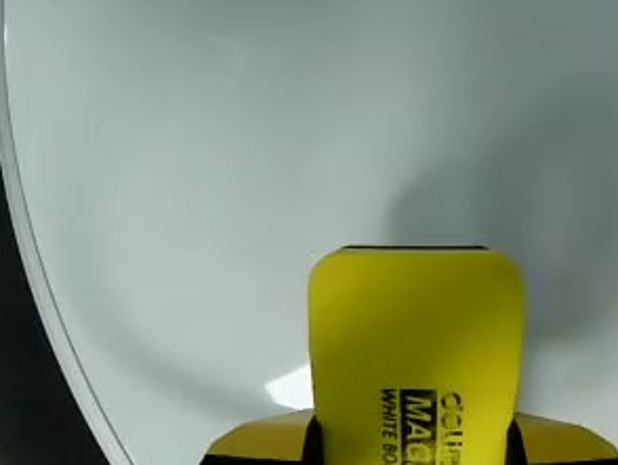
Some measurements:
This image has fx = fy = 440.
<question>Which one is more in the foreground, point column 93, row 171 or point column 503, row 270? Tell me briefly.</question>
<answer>Point column 503, row 270, I think.</answer>
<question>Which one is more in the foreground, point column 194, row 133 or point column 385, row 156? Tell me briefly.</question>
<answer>Point column 385, row 156, I think.</answer>
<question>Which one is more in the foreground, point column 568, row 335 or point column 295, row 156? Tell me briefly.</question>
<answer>Point column 568, row 335, I think.</answer>
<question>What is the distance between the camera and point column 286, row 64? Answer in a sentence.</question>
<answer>I'd estimate 17.3 centimetres.</answer>
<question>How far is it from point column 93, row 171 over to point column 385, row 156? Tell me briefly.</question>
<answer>Estimated: 14.4 centimetres.</answer>
